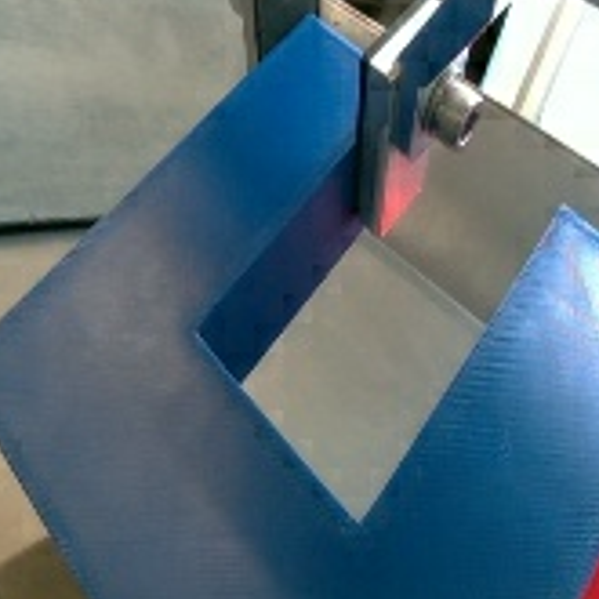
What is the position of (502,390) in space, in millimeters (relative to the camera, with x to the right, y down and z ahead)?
(35, 12, 97)

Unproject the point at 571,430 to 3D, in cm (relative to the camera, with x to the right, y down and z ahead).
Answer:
(4.5, 1.6, 9.4)

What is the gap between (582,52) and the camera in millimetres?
617

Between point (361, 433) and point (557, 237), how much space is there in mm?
219

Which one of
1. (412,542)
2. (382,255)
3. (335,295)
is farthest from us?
(382,255)

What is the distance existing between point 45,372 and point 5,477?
115mm

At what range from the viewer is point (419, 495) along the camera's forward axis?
0.091 m

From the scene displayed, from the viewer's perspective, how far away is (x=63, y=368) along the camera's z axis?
0.103 m

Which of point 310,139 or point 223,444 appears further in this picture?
point 310,139

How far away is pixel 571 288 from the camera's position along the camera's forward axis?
0.104 metres

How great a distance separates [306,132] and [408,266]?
0.467 m

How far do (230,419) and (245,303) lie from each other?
0.88 inches

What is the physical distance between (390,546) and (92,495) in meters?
0.048

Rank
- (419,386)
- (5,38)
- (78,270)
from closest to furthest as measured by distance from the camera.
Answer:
(78,270), (5,38), (419,386)

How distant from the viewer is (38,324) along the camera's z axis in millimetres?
107

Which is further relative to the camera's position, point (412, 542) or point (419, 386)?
point (419, 386)

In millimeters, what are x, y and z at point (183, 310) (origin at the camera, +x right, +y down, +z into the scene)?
(-22, 1, 107)

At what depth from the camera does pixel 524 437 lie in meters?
0.094

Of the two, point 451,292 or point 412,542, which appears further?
point 451,292

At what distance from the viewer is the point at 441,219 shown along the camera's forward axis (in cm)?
57.1

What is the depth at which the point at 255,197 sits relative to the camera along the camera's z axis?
11.7 cm

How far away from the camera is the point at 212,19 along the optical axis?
0.484 metres
